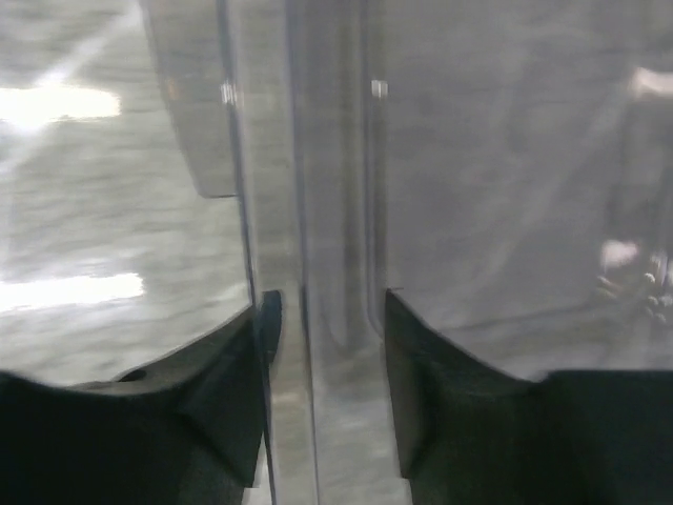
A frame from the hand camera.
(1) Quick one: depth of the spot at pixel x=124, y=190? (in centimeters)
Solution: about 17 centimeters
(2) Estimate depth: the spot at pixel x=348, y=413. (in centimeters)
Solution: about 23 centimeters
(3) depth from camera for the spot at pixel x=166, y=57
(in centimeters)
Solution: about 16 centimeters
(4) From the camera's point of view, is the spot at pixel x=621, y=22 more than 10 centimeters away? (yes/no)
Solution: yes
